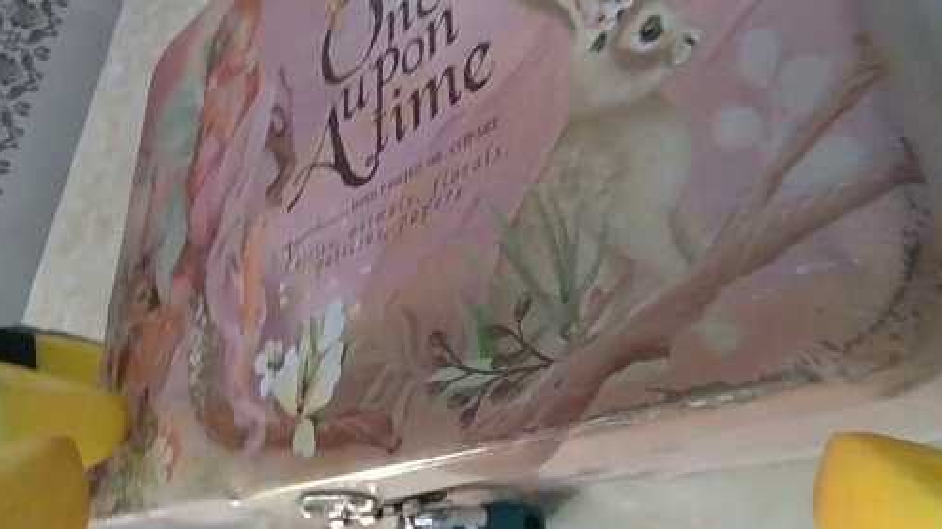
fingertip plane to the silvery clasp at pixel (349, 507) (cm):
4
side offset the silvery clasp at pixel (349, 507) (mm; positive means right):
-21
